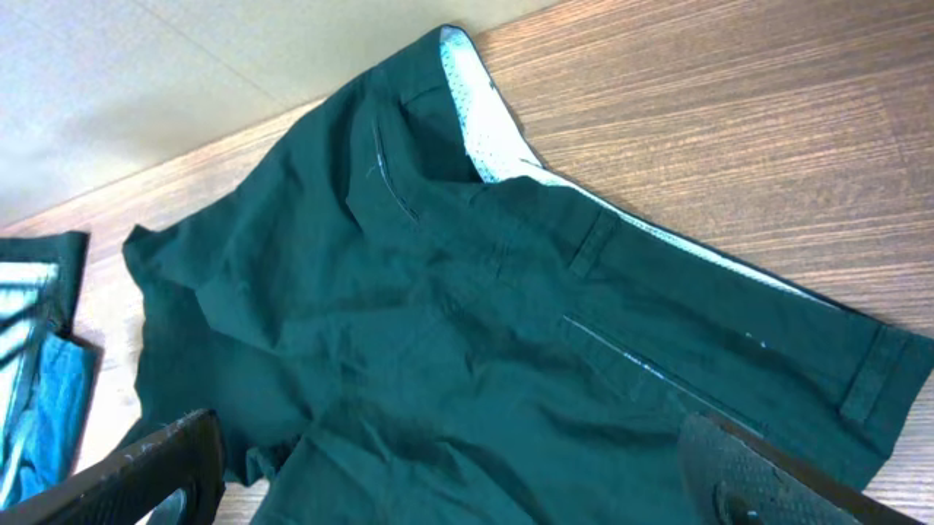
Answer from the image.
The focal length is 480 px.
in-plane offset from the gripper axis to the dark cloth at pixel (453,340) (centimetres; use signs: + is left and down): (0.9, 13.1)
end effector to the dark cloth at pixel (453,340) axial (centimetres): 22.8
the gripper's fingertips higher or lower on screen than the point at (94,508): higher
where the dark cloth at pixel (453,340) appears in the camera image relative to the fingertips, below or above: above
